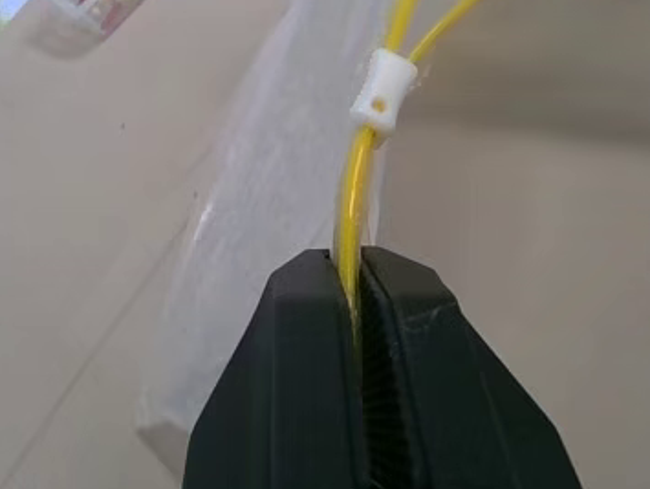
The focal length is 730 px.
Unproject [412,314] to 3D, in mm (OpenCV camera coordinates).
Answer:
(9, 7, 75)

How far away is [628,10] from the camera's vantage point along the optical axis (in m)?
0.183

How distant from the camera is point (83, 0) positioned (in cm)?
40.5

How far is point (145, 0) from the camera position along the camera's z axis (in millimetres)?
374

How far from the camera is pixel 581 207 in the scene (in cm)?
15.8

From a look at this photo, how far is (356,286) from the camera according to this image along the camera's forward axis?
0.284 feet

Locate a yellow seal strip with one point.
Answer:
(357, 182)

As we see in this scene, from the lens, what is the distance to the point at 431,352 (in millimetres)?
71

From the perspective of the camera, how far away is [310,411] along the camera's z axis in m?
0.065

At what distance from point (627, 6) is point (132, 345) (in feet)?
0.525

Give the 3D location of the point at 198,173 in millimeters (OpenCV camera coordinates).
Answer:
(-43, -24, 241)

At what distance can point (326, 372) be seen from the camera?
0.225 feet
